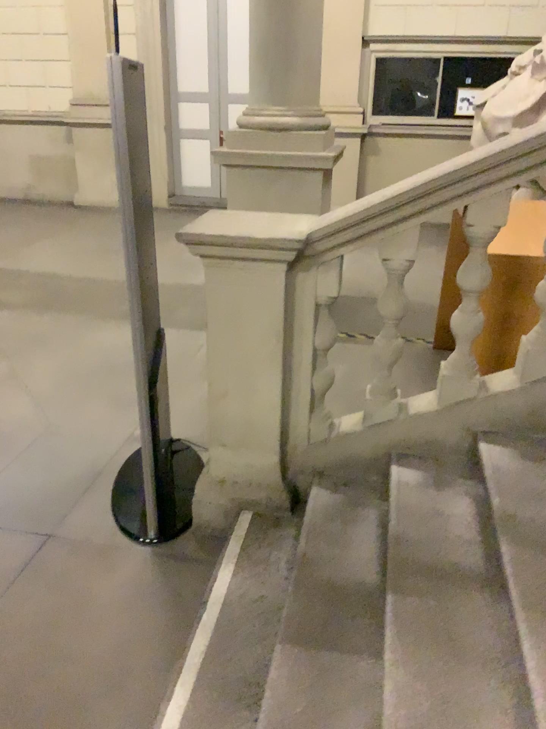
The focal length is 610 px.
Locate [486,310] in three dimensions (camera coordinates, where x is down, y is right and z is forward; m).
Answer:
(-0.21, 0.99, 2.79)

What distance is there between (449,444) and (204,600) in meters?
1.08

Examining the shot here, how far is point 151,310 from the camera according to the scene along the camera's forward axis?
9.38 ft

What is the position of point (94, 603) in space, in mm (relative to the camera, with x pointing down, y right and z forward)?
(896, -646, 2201)

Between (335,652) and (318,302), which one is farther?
(318,302)

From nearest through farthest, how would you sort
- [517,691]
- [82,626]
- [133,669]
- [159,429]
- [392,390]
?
[517,691] → [133,669] → [82,626] → [159,429] → [392,390]

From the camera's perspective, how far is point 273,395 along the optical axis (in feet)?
7.67

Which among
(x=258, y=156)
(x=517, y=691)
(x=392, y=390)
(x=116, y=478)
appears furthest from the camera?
(x=258, y=156)

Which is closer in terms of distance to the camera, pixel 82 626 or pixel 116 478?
pixel 82 626

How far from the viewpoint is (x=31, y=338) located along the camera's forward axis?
14.7 feet

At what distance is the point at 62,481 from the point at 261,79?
305 centimetres

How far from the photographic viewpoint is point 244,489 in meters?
2.51

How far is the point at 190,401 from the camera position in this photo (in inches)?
130

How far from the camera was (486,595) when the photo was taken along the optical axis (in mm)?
1683

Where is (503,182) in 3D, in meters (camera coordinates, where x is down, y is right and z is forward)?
(-0.56, 0.75, 1.96)

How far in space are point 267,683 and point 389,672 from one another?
359 millimetres

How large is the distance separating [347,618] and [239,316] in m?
1.07

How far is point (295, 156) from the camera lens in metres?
4.30

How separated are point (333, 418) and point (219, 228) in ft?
2.99

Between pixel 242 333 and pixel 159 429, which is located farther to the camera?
pixel 159 429

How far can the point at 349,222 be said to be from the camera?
210 cm

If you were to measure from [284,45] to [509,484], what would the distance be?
3460 mm

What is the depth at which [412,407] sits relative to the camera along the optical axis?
7.73ft
